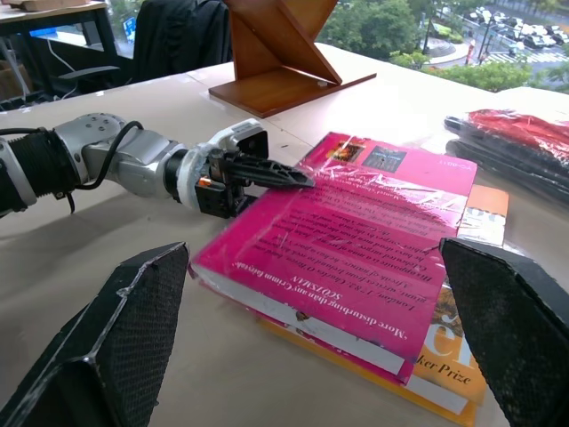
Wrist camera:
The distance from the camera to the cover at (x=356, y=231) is 9.7 in.
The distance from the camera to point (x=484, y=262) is 3.1 in.
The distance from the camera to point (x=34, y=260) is 11.9 in.
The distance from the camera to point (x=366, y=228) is 9.9 in.
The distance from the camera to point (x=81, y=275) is 11.3 in.
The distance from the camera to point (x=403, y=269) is 8.5 in.
